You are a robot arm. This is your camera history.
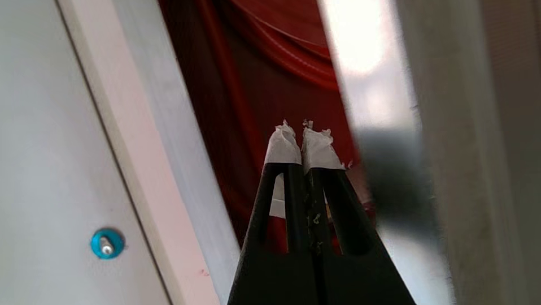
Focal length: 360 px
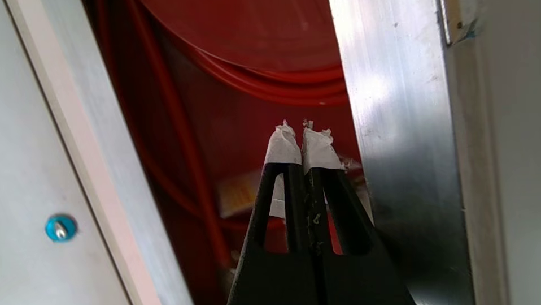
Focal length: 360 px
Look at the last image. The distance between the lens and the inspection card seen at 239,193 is 548 mm.
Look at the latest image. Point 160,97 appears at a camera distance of 500 mm.
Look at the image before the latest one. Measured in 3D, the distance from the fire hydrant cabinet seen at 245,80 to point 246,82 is 3 mm.
